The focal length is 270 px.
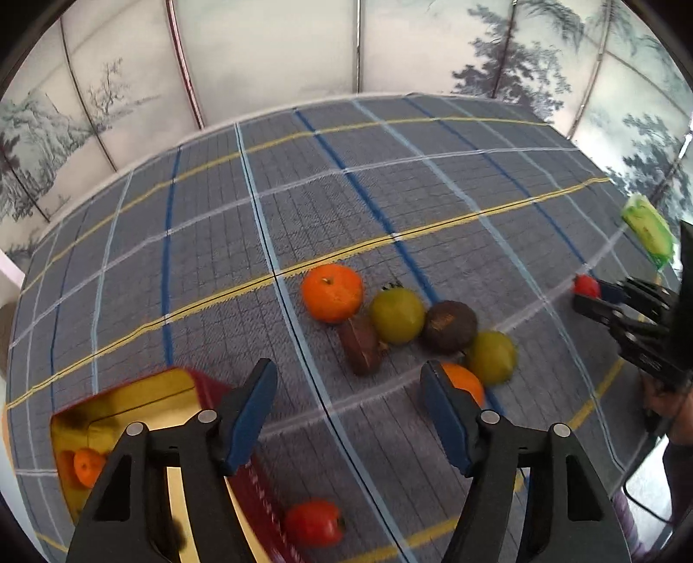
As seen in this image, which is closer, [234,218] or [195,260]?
[195,260]

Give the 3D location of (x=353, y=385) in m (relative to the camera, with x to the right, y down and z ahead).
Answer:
(0.004, 0.058, 0.161)

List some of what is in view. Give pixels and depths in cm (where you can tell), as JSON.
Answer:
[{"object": "green fruit", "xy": [397, 315], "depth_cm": 15.5}, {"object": "orange", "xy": [89, 467]}, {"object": "gold tin", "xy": [130, 403]}, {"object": "green packet", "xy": [648, 228]}]

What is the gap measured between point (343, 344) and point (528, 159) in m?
0.406

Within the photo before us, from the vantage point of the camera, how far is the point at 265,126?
0.330 m

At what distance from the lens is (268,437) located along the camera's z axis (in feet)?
0.472

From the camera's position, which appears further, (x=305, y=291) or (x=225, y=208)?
(x=225, y=208)

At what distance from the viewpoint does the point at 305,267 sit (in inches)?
8.01

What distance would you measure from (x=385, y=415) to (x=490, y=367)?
0.071m

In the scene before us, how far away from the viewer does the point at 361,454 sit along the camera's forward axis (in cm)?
14.0

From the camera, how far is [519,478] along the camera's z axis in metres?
0.122

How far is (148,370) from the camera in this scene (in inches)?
6.29

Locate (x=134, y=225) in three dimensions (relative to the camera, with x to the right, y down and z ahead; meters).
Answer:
(-0.258, -0.083, 0.239)

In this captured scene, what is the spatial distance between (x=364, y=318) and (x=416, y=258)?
0.257 ft

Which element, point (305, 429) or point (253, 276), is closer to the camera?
point (305, 429)

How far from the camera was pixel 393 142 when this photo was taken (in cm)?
30.0

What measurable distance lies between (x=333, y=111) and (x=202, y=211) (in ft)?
0.863

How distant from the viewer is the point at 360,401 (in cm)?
15.6
